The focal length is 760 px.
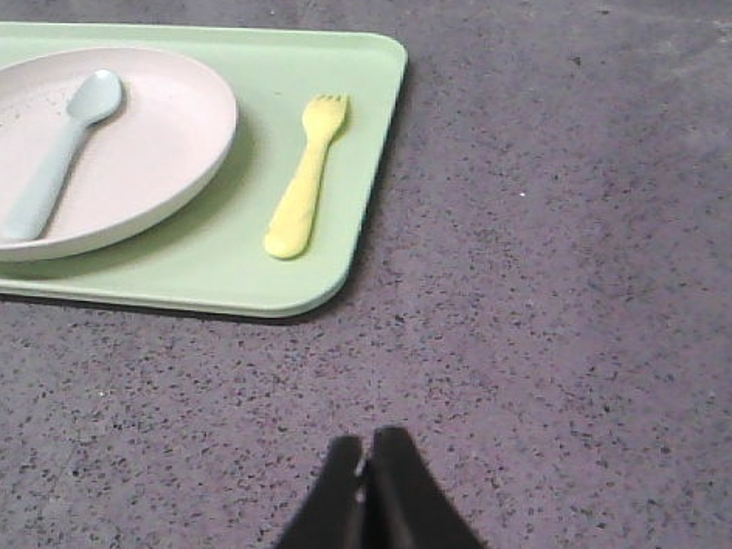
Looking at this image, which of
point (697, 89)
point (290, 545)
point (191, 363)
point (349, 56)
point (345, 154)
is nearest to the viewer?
point (290, 545)

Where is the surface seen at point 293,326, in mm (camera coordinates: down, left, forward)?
(25, 34, 360)

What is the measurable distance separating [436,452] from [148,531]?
4.51 inches

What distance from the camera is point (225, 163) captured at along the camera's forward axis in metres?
0.454

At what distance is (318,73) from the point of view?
52.2 cm

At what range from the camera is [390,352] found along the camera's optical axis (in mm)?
344

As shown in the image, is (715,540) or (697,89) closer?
(715,540)

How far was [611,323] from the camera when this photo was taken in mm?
349

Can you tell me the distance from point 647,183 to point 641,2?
8.73 inches

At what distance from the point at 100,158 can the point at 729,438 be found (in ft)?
1.192

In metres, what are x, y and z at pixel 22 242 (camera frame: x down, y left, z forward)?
(-0.015, 0.165, 0.369)

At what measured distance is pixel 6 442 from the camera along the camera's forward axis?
0.322 m

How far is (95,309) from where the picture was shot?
0.375 metres

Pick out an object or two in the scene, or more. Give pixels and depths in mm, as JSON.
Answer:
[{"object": "fork", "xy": [307, 176], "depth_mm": 434}, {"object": "plate", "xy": [138, 143], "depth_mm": 468}, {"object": "tray", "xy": [185, 276], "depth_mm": 384}, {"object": "spoon", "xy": [64, 152], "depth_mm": 453}]

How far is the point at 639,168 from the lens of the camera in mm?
429

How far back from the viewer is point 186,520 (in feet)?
0.956

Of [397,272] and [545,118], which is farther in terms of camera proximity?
[545,118]

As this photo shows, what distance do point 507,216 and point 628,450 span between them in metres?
0.148
